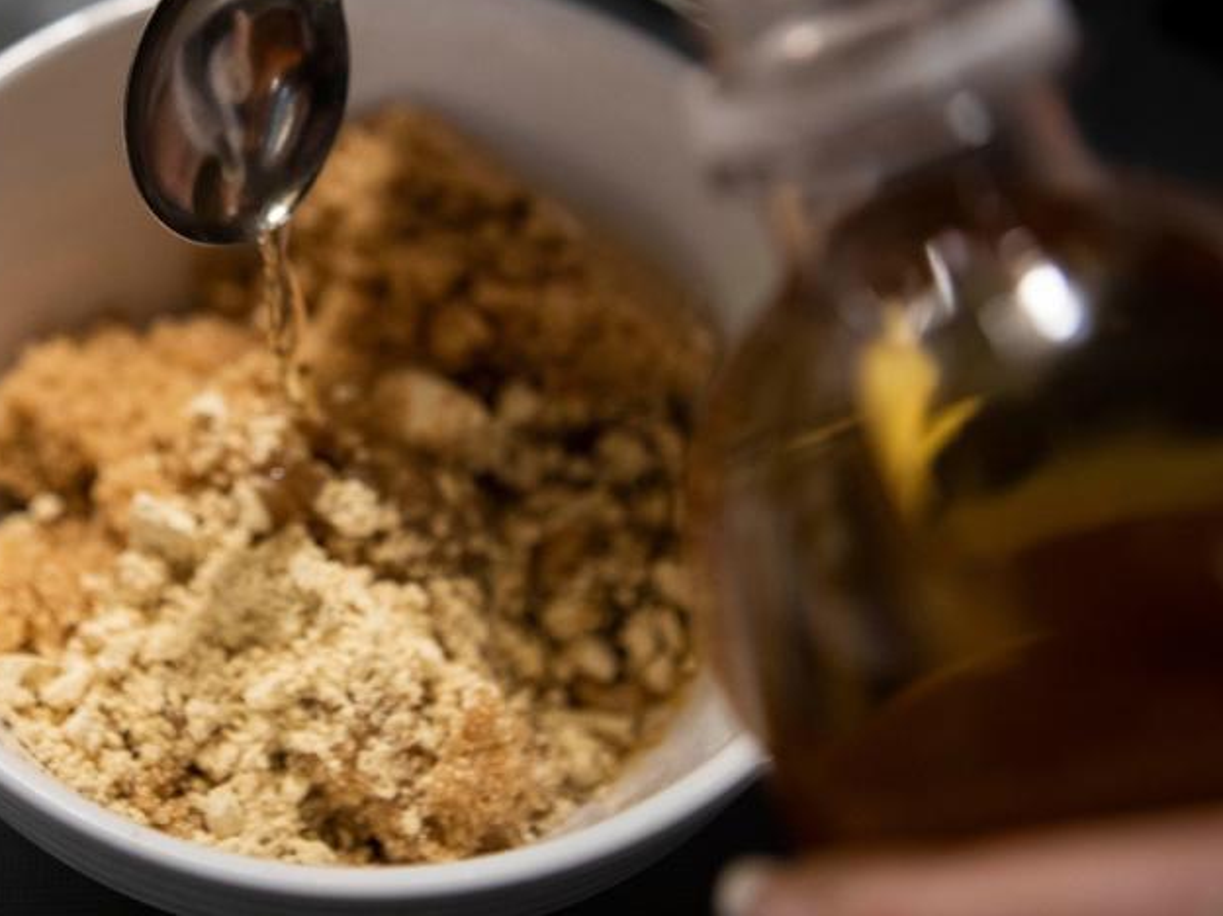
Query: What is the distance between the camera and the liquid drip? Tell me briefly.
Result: Around 34.0 cm.
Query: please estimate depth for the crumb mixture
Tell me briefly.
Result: I'd estimate 32.4 cm.
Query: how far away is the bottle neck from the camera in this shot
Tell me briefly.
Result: 25.6 cm or so.
